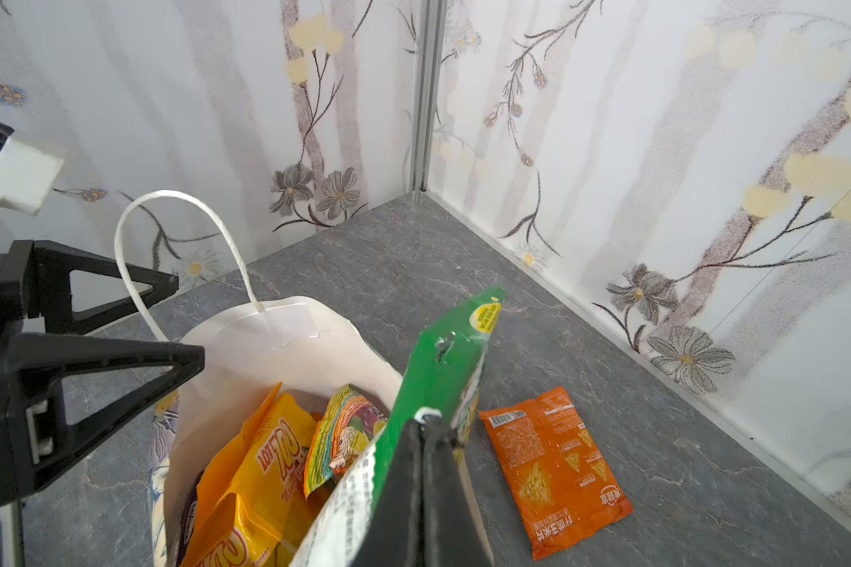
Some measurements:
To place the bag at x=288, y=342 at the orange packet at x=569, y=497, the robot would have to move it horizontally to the right in the image.
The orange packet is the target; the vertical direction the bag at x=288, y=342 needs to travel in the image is down.
